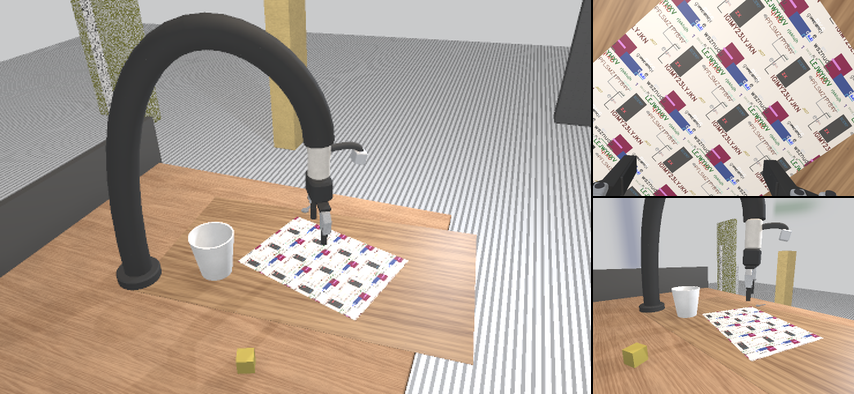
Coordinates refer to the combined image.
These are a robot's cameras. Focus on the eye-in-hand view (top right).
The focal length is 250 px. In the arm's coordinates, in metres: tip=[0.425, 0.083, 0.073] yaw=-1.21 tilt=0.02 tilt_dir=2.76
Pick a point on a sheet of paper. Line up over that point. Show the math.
Sheet of paper: at (710, 99)
Going straight down, the gripper lands at: (702, 125)
Error right in the picture ≈ 0.006 m
Error up in the picture ≈ 0.027 m
Picture right, in the arm's axes = (cos(yaw), sin(yaw)) = (cos(-1.21), sin(-1.21)) = (0.353, -0.936)
Picture up, in the arm's axes = (-sin(yaw), cos(yaw)) = (0.936, 0.353)
Move = error right * picture right + error up * picture up = 0.006 * (0.353, -0.936) + 0.027 * (0.936, 0.353) = (0.027, 0.004) m
Target = tip + move = (0.425, 0.083) + (0.027, 0.004) = (0.452, 0.087) m
Distance to move = sqrt(0.027^2 + 0.004^2) = 0.027 m
Lined up before moving (within 0.02 m)? 0.027 >= 0.02, so no
